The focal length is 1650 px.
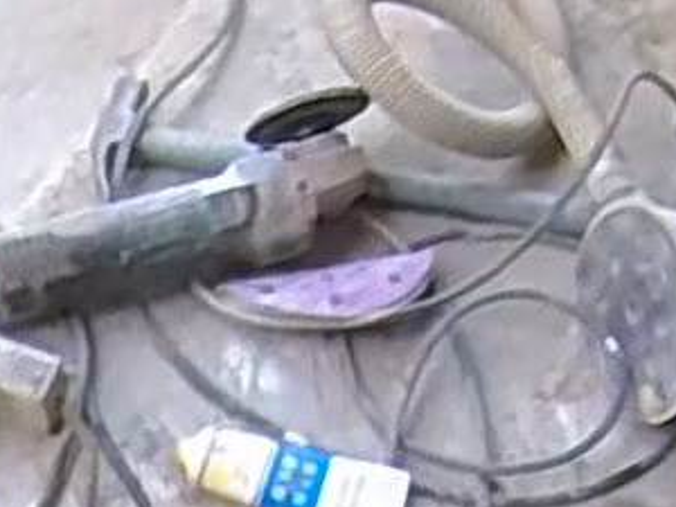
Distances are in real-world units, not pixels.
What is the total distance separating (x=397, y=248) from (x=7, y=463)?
0.299 metres

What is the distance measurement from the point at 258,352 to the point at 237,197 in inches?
3.99

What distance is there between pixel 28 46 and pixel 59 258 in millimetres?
279

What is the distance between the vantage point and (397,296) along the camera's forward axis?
106.9 centimetres

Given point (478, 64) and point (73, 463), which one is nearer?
point (73, 463)

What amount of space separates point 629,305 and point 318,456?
21.9 centimetres

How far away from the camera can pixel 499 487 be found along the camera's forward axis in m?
1.015

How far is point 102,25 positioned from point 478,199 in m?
0.341

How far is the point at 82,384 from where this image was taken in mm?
1053

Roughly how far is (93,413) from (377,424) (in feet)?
0.582

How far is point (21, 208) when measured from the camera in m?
1.137

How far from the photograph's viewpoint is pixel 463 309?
1.084m

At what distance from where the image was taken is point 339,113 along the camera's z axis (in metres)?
1.129

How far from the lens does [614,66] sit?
1271mm

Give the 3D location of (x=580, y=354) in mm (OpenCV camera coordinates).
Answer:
(159, 67, 1078)

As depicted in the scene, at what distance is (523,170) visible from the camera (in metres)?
1.205

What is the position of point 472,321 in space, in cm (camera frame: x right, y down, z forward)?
(8.9, 4.5, 109.8)

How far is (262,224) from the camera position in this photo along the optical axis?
1.067m

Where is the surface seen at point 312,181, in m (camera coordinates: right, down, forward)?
(-0.017, -0.047, 1.089)
